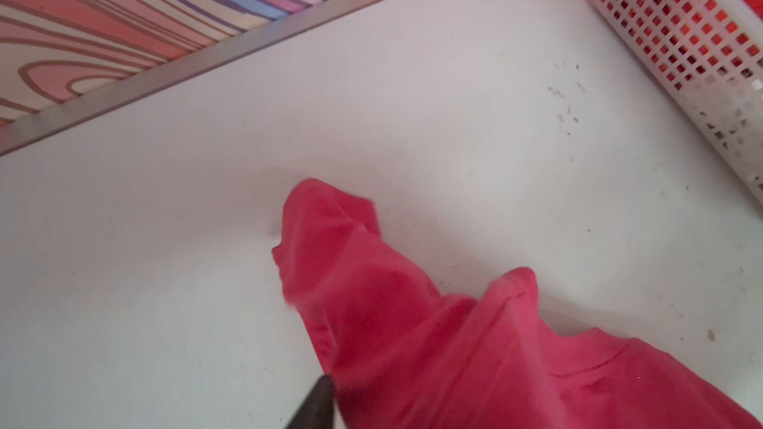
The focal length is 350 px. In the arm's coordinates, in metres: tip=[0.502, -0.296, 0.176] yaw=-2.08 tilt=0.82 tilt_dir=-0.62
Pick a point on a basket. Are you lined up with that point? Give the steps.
Basket: at (720, 68)
Going straight down, the gripper lands at: (376, 360)
Gap right in the picture ≈ 0.267 m
Gap up in the picture ≈ 0.202 m
Picture right, in the arm's axes = (cos(yaw), sin(yaw)) = (cos(-2.08), sin(-2.08)) = (-0.487, -0.873)
Picture up, in the arm's axes = (-sin(yaw), cos(yaw)) = (0.873, -0.487)
Move = gap right × picture right + gap up × picture up = 0.267 × (-0.487, -0.873) + 0.202 × (0.873, -0.487) = (0.046, -0.331) m
New position = tip + move = (0.502, -0.296) + (0.046, -0.331) = (0.548, -0.627) m
Length of the move = √(0.046² + (-0.331)²) = 0.334 m
Lined up (within 0.02 m)? 0.334 ≥ 0.02, so no
